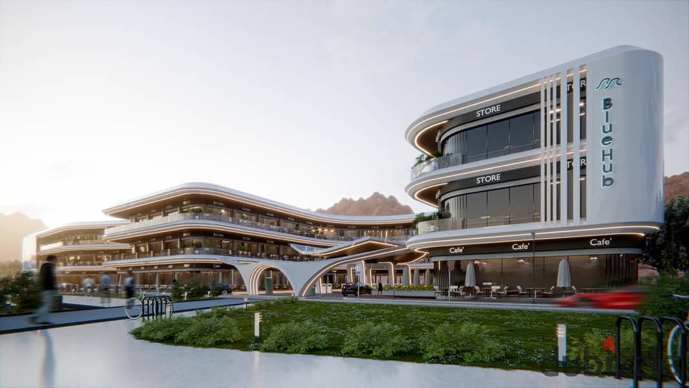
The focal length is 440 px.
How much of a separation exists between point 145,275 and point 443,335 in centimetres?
6099

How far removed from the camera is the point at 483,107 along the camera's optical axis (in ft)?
108

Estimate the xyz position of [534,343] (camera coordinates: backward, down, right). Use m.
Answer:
(-12.27, 4.16, 5.30)

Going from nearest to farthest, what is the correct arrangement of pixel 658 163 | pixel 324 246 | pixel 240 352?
pixel 240 352 < pixel 658 163 < pixel 324 246

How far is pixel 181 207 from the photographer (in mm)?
59750

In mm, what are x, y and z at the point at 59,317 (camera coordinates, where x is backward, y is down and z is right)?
(-18281, 5125, -11850)

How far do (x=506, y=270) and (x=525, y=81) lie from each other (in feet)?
44.6

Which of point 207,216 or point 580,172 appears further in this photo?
point 207,216

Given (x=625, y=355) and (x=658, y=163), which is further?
(x=658, y=163)

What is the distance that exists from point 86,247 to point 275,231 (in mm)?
38273

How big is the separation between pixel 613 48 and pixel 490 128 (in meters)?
9.01

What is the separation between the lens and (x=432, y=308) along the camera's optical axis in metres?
25.2

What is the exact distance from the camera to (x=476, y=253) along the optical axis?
3372 cm

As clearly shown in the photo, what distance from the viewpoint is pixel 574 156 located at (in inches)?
1093

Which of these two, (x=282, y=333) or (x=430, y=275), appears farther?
(x=430, y=275)

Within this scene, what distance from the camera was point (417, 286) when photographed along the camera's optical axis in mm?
45812

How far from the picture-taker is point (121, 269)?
66.9 metres

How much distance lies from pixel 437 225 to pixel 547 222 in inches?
331

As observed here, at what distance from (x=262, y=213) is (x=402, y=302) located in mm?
40370

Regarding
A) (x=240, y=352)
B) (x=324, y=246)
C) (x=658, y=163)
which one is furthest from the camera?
(x=324, y=246)

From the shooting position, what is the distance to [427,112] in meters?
36.1

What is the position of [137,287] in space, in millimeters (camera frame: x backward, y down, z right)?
(-60500, 12864, -28533)

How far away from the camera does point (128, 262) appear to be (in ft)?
207
